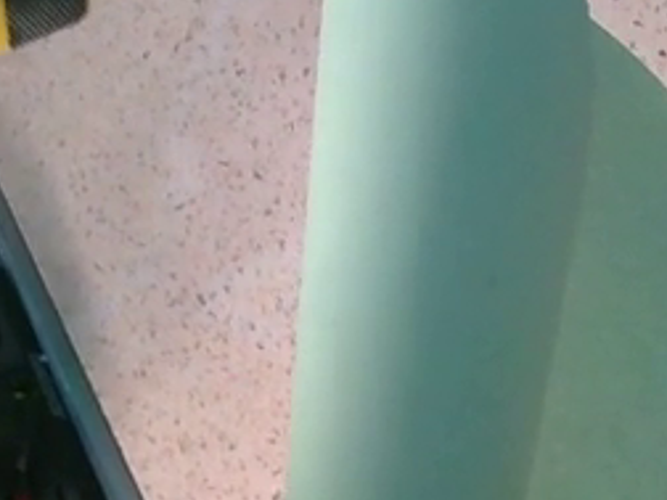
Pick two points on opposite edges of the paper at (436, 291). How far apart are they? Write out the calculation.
Actual size ≈ 2.0 cm
Endpoints: (302, 280), (558, 301)
Size in pixels = √((558 - 302)² + (301 - 280)²) = 257 px
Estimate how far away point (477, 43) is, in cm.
7.1
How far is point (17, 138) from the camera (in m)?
0.562
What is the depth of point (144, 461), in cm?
42.7
